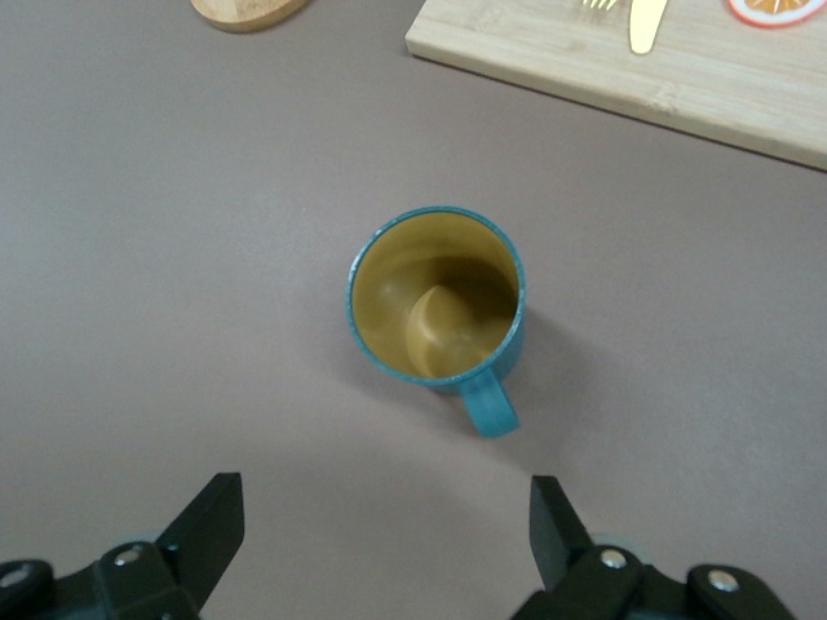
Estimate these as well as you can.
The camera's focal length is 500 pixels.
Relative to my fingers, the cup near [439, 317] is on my right.
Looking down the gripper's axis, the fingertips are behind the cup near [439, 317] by 160 millimeters.
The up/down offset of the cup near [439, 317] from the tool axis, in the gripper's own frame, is 47 millimeters up.
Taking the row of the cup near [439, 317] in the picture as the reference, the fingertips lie below it.
